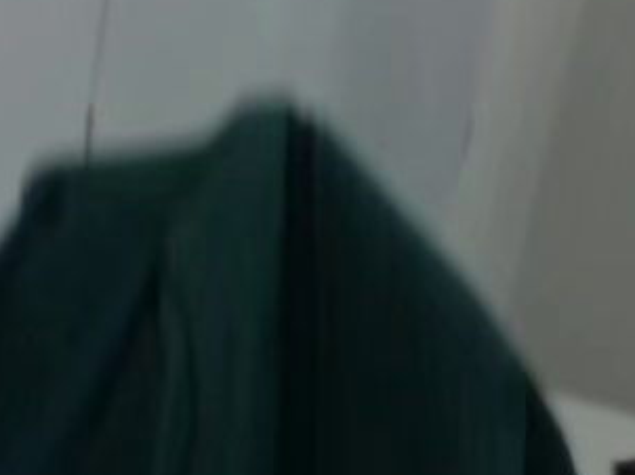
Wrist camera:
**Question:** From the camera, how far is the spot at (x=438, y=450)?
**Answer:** 0.24 meters

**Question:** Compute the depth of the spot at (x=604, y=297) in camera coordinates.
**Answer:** 1.66 meters

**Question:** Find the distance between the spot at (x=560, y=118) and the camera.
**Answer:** 1.65 meters

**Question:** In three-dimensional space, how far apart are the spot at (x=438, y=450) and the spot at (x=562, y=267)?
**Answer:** 1.45 meters

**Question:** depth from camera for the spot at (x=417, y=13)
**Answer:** 1.19 meters

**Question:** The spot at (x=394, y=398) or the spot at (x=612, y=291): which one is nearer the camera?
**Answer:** the spot at (x=394, y=398)

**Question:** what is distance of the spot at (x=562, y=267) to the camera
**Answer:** 1.66 meters

